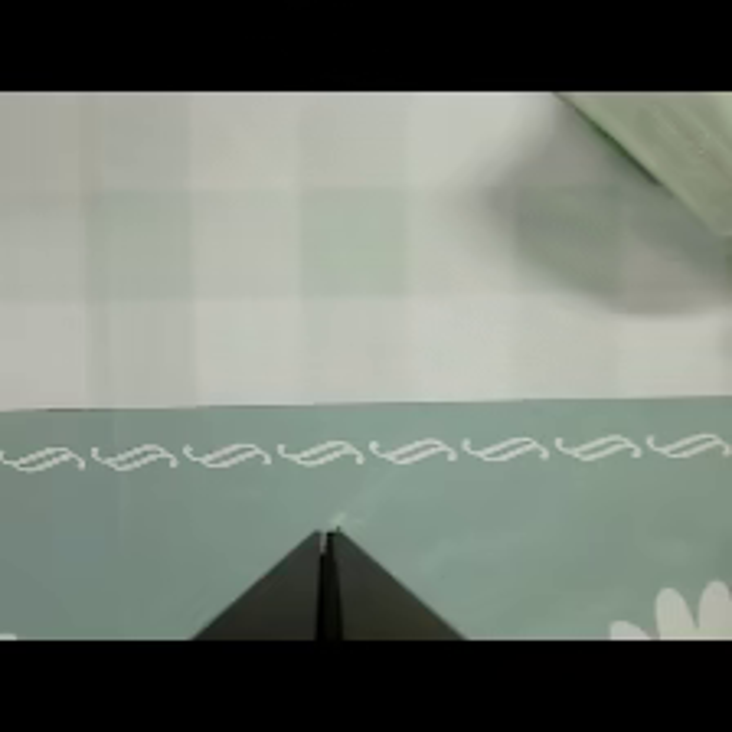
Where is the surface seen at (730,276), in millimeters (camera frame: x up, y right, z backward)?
(52, 163, -298)

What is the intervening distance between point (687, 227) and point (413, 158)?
0.367 ft

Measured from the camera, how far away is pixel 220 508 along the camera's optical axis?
30.1 cm

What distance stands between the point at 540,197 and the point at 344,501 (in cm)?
14.4

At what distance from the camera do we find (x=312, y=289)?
0.976 feet

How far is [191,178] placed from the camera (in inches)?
11.58

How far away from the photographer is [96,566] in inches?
11.90

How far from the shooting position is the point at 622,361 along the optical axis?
29.9cm

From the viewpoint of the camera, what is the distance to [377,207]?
0.970 ft

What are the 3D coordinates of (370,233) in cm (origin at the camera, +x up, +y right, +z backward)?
(6.9, 2.1, -29.6)

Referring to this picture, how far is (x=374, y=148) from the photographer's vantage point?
0.294 meters

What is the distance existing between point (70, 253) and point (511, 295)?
0.175m

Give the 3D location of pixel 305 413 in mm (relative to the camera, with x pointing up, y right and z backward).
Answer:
(-3, -5, -300)

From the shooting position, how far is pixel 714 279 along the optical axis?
298 mm

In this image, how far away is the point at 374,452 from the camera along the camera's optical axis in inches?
11.87

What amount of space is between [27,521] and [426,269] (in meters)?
0.188

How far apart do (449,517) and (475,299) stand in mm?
89

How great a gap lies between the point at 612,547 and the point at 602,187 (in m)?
0.143
